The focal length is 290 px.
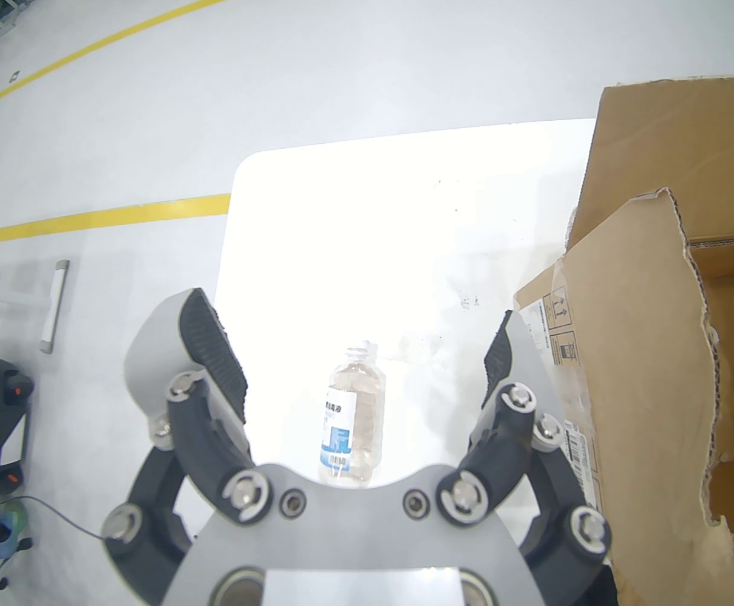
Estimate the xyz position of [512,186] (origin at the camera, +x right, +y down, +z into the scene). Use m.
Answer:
(0.214, -0.171, 0.424)

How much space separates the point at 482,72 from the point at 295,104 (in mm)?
820

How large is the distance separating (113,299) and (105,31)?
2.07 metres

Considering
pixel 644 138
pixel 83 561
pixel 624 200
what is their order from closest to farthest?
pixel 644 138 < pixel 624 200 < pixel 83 561

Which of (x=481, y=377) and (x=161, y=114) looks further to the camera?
(x=161, y=114)

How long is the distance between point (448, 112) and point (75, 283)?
1948 mm

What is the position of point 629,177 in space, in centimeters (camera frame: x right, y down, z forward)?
(18.8, -8.9, 19.9)

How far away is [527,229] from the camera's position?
40.8 cm

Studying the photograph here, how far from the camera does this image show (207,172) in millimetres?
1321

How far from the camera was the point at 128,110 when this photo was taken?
1522 mm

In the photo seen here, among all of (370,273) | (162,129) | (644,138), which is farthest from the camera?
(162,129)

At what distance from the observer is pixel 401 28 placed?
1267 mm

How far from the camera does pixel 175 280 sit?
123.9cm

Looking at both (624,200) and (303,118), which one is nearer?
(624,200)

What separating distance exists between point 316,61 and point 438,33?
1.864 ft

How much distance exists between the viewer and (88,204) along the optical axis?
1.45m

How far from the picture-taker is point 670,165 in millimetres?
190

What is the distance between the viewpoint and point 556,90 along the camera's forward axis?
1.08 metres

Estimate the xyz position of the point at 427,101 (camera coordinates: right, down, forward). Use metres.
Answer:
(0.250, -0.834, 1.175)

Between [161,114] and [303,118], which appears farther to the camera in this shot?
[161,114]

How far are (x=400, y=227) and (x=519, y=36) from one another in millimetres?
1377

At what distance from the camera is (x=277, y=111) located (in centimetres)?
130.9

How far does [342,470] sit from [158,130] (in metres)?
1.90
